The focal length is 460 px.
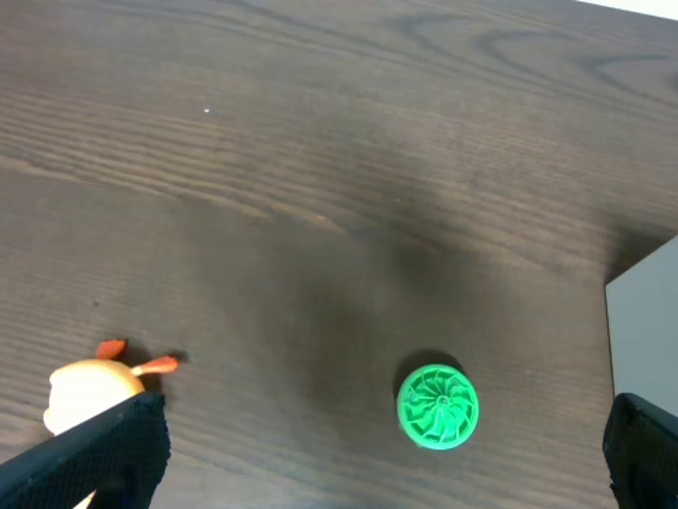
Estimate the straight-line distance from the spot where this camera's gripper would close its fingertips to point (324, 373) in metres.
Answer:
0.23

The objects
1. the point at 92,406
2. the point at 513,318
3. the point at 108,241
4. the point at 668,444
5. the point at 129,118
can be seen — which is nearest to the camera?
the point at 668,444

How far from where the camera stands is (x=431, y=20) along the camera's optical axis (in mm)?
471

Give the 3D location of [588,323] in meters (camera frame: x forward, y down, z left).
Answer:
(0.332, 0.052, -0.190)

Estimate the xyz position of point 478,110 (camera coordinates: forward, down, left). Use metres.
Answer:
(0.420, -0.134, -0.131)

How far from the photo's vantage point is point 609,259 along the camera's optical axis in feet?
1.17

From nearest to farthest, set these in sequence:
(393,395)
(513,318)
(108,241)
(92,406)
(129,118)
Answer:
(92,406), (393,395), (513,318), (108,241), (129,118)

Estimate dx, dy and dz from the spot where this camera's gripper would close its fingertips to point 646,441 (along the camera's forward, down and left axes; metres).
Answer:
(-0.023, -0.002, -0.044)

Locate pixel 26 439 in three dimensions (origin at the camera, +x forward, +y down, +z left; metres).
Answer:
(0.301, 0.115, 0.194)

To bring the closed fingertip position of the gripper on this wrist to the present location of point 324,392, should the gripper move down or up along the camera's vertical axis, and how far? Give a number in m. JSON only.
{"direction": "down", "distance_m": 0.059}

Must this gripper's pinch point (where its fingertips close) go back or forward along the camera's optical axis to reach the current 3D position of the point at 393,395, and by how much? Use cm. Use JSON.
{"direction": "forward", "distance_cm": 21.7}

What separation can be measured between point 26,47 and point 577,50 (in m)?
0.54

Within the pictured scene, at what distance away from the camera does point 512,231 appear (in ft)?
1.20

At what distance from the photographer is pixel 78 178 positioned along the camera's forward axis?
1.262 ft

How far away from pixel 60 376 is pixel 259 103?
0.27 meters

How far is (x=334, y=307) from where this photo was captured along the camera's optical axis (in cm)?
33.8

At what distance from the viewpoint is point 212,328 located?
0.33 meters

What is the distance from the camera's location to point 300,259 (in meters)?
0.35

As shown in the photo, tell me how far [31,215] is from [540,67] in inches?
18.54

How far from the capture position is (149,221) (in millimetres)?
369

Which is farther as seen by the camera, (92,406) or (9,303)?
(9,303)

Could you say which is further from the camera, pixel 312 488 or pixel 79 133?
pixel 79 133

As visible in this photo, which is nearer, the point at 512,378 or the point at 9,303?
the point at 512,378

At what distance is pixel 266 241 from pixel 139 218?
0.329 ft

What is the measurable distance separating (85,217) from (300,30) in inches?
10.49

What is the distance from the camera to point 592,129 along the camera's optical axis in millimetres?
412

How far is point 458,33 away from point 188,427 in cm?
43.6
